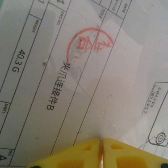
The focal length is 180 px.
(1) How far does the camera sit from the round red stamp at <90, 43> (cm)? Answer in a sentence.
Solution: Judging by eye, the round red stamp at <90, 43> is 7.7 centimetres from the camera.
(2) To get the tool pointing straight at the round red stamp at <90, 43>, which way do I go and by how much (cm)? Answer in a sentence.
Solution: To point right at the round red stamp at <90, 43>, I need to shift 0.5 centimetres to the left and 5.4 centimetres up.
